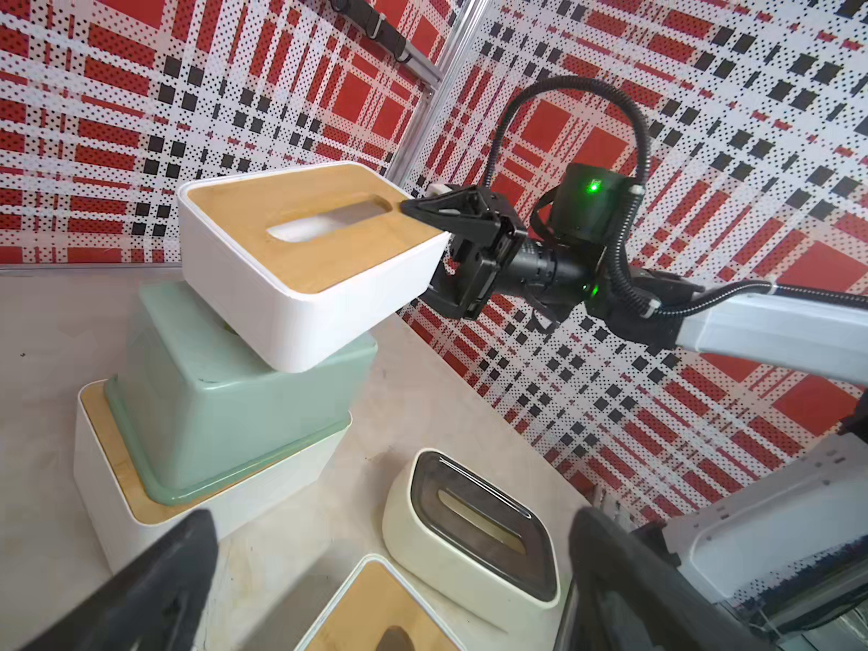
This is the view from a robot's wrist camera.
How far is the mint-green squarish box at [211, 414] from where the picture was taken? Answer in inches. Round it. It's roughly 9 inches from the lens.
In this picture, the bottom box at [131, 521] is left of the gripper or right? I'd say left.
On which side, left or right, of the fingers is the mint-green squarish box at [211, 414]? Left, that's it.
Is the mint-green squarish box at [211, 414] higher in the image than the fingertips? Yes.
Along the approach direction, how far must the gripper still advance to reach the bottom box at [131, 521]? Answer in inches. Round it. The bottom box at [131, 521]: 4 inches.
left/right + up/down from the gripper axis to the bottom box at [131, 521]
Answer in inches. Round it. You'd move 7 inches to the left and 5 inches down.
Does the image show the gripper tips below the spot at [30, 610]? No.
